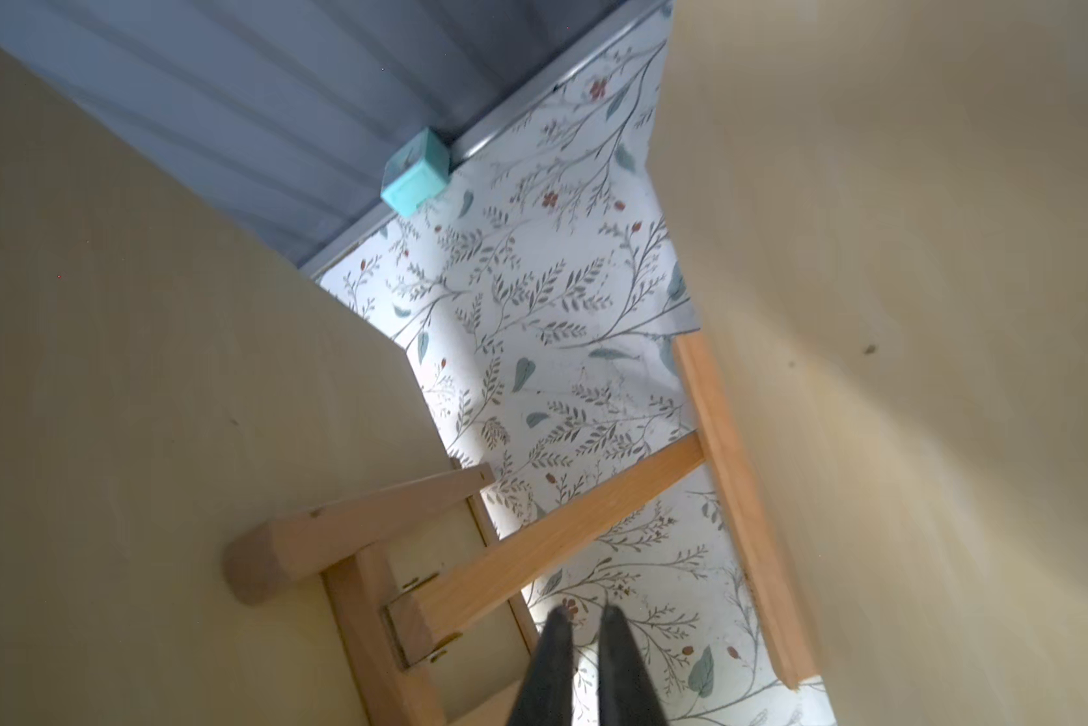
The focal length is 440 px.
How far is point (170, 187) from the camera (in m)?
0.17
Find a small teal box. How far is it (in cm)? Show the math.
Position in the image: (416, 172)
Endpoints: (384, 200), (447, 148)
Size in pixels = sqrt((447 - 384)^2 + (200 - 148)^2) = 82 px
True size ≈ 7.5 cm
Distance = focal length * true size / size in pixels = 440 * 7.5 / 82 = 40.2 cm
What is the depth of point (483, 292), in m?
0.40
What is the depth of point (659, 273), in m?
0.33
